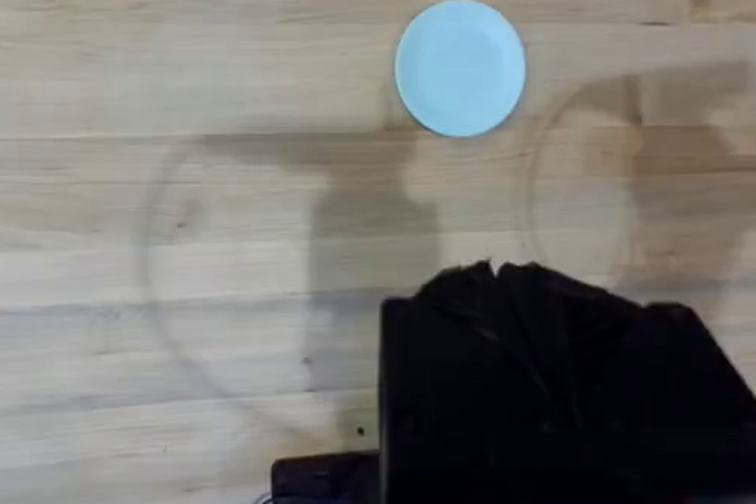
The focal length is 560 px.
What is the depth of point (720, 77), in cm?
51.2
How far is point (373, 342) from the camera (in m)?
0.500
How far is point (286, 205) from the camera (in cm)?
47.9
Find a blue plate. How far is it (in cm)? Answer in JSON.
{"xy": [460, 67], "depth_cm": 48.0}
